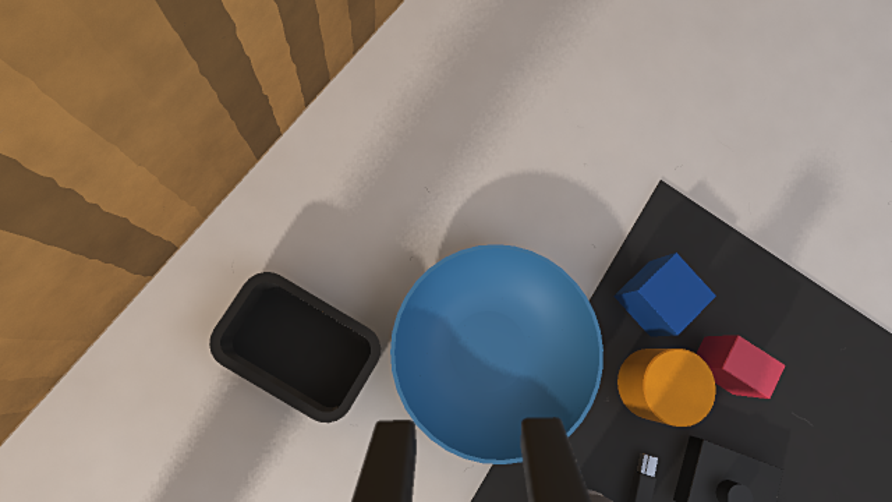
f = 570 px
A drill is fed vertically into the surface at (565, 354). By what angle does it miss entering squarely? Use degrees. 42 degrees
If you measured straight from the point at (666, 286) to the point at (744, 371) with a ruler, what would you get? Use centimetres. 8.7 cm
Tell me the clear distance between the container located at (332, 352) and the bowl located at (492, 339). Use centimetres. 0.8 cm
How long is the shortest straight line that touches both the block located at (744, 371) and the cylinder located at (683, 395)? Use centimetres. 0.9 cm
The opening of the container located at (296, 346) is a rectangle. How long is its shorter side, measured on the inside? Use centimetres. 6.0 cm
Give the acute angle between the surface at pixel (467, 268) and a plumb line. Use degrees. 37 degrees
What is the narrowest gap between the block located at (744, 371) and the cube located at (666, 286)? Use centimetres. 3.2 cm
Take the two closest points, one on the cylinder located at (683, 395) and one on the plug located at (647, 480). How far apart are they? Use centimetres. 2.7 cm
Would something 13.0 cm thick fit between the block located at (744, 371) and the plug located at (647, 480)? nope
